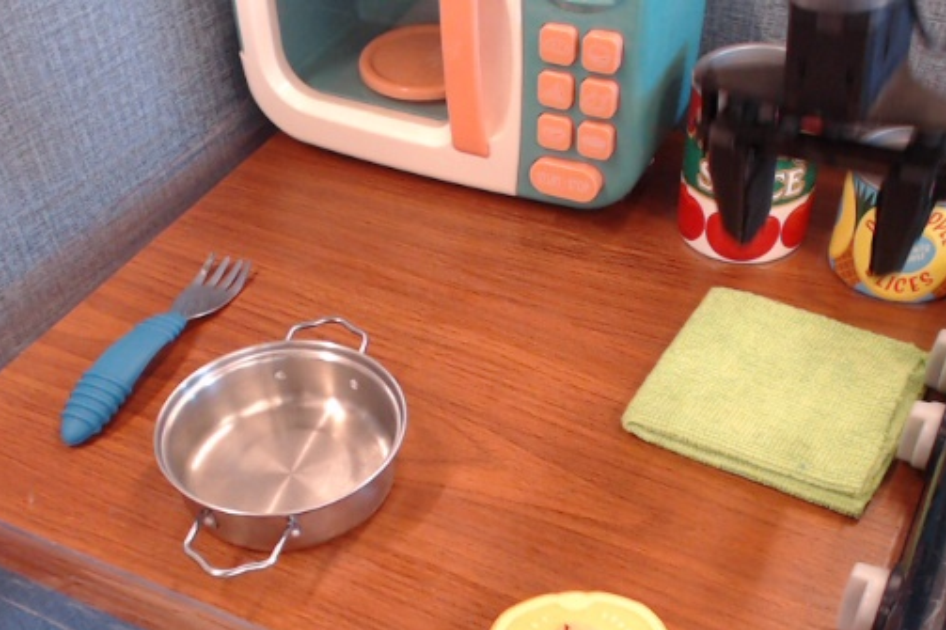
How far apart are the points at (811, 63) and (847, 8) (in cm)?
2.8
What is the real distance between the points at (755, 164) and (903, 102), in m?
0.059
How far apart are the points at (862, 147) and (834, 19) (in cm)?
5.4
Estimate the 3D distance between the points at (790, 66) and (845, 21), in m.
0.026
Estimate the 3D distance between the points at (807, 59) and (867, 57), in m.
0.020
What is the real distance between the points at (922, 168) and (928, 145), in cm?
0.9
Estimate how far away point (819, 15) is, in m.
0.367
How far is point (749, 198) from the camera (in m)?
0.436
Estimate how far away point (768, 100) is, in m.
0.401
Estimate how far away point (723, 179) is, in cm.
43.0
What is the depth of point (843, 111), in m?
0.386
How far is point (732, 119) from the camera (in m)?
0.420
